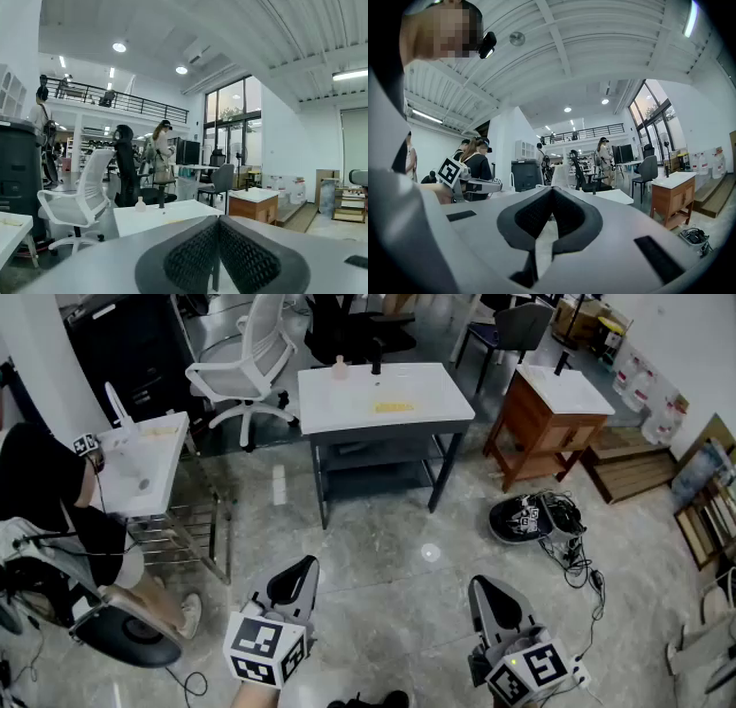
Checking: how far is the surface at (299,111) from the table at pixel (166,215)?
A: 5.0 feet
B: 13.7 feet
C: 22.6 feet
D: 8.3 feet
B
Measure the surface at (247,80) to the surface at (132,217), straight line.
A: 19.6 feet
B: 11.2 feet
A
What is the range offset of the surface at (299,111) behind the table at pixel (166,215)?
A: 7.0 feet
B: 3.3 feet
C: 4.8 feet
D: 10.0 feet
A
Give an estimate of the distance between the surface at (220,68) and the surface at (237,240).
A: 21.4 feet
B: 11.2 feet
A
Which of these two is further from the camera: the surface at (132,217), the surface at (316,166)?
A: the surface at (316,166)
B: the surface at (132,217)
A
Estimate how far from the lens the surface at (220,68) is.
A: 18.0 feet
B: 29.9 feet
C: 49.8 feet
A
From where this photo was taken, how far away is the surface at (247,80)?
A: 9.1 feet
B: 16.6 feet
B
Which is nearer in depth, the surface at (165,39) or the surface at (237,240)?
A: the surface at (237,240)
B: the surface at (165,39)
A
